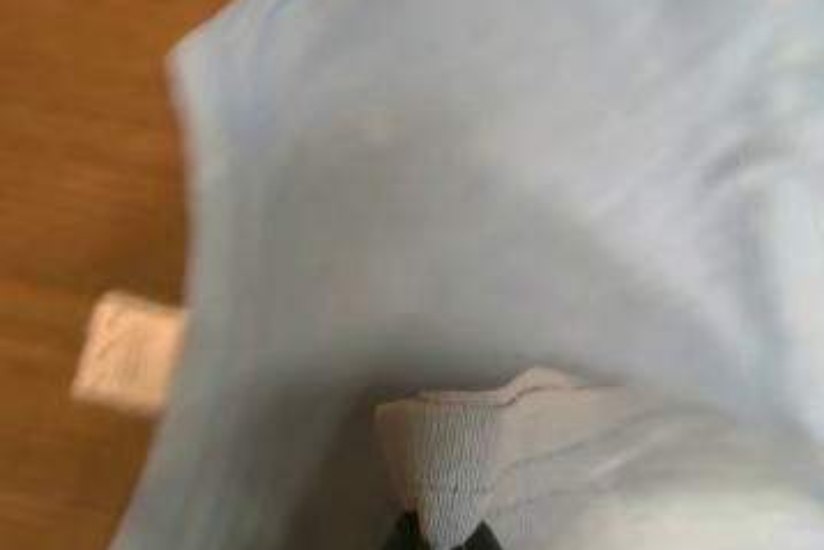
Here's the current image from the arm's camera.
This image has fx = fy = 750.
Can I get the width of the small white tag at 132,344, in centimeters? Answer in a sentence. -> The breadth of the small white tag at 132,344 is about 2.3 centimeters.
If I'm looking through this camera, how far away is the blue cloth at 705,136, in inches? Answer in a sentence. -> In this image, the depth of the blue cloth at 705,136 is roughly 8.4 inches.
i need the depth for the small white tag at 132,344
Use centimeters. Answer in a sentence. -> The small white tag at 132,344 lies at roughly 19.7 centimeters from the camera.
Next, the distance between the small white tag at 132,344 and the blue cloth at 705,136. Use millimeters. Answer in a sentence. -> The distance from the small white tag at 132,344 to the blue cloth at 705,136 is 167 millimeters.
